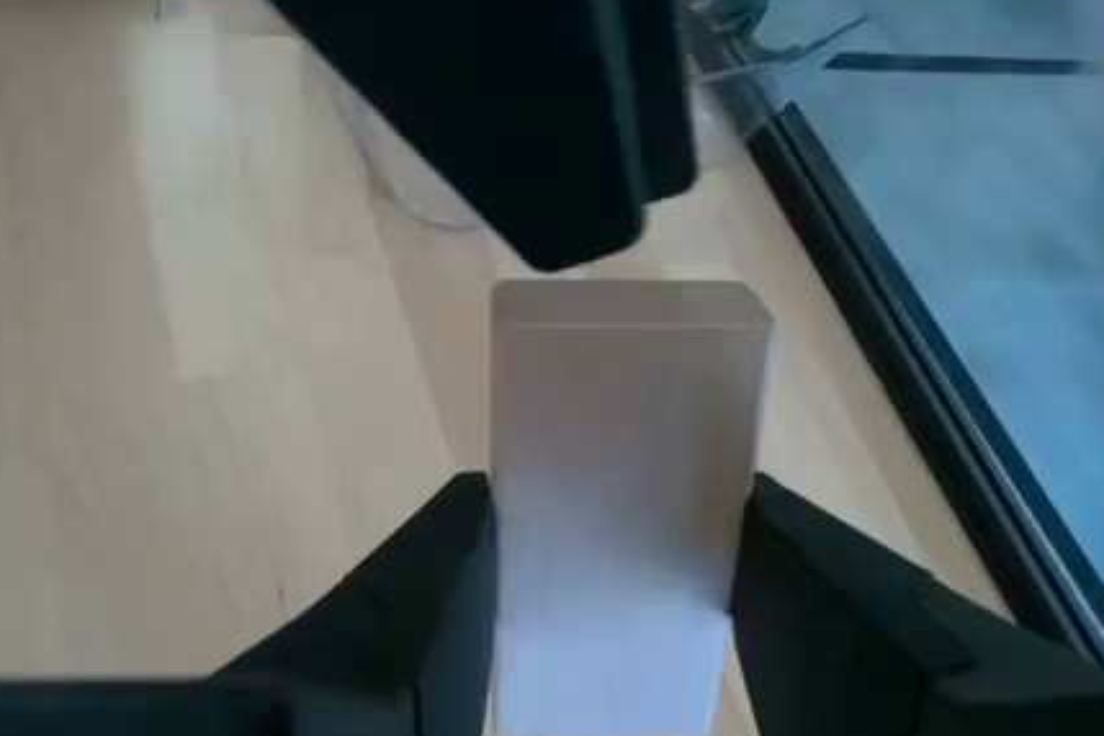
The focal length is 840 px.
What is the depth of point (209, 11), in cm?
41.4
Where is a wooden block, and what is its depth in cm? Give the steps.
Location: (624, 503)
Opposite edges: (497, 512), (742, 512)
Size in the image = 742 − 497 = 245 px
Physical size ≈ 2.9 cm
Depth = focal length × physical size / size in the image = 840 × 2.9 / 245 = 9.9 cm
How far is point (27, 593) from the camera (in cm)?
26.1
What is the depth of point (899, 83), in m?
2.233
